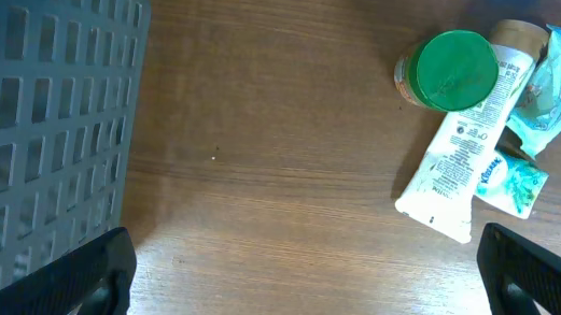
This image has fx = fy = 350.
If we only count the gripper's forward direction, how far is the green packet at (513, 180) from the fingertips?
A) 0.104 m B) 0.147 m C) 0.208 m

C

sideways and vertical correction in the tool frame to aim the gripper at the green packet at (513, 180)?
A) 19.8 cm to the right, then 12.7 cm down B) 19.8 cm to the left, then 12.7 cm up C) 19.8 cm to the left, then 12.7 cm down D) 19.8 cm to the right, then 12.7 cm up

A

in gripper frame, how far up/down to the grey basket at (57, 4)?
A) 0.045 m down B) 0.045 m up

B

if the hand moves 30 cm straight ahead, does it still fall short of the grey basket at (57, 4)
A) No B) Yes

A

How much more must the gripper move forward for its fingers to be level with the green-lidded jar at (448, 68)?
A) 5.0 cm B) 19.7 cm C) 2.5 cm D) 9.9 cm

B

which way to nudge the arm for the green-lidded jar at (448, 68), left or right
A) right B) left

A

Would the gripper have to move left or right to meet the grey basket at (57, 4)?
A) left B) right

A

